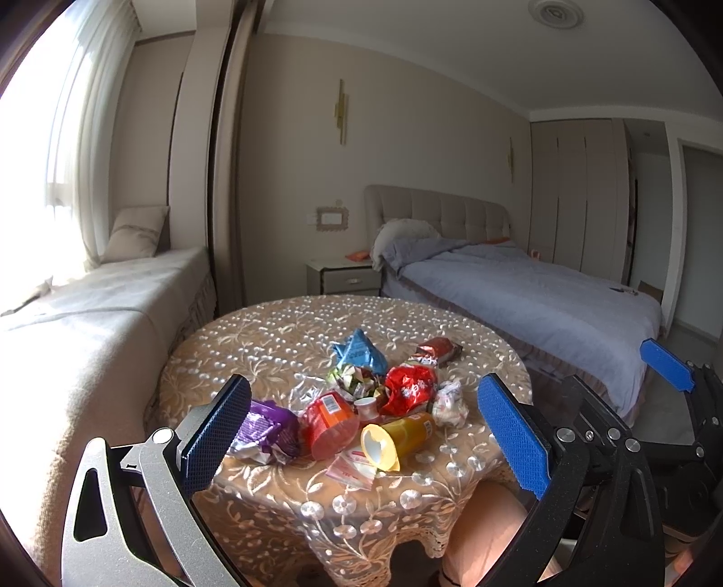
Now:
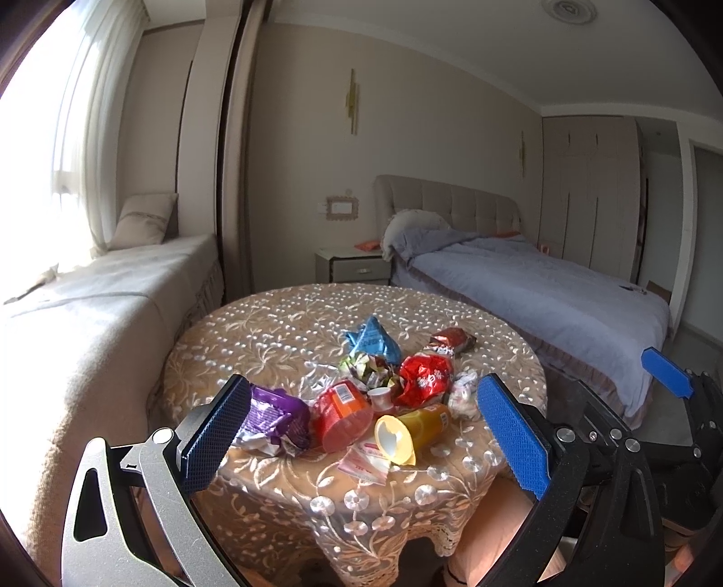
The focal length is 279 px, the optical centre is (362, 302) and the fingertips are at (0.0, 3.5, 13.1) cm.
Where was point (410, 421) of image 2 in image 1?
[394, 429]
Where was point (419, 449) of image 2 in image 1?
[404, 456]
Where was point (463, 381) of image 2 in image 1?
[446, 390]
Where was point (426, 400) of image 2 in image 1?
[410, 409]
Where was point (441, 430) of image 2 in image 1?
[425, 437]
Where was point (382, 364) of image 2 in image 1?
[368, 375]
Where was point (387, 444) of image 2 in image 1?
[373, 451]
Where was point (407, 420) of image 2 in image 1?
[391, 429]
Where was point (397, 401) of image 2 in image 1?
[383, 410]
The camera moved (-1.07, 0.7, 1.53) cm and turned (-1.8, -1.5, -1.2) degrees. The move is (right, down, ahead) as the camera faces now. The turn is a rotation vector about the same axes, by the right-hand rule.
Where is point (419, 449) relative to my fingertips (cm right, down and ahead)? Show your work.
Same point in image 1: (404, 456)
Lens distortion: too large to triangulate
Depth ≈ 26.3 cm
Right of the camera ≈ 6.1 cm
Down from the camera ≈ 15.7 cm
Offset = (right, down, depth) - fingertips = (6.1, 15.7, 26.3) - (0.0, 3.5, 13.1) = (6.1, 12.2, 13.2) cm
Between the fingers? no
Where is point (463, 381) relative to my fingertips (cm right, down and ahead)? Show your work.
Same point in image 1: (446, 390)
Lens distortion: too large to triangulate
Depth ≈ 33.4 cm
Right of the camera ≈ 13.0 cm
Down from the camera ≈ 10.3 cm
Offset = (right, down, depth) - fingertips = (13.0, 10.3, 33.4) - (0.0, 3.5, 13.1) = (13.0, 6.8, 20.3) cm
Between the fingers? no
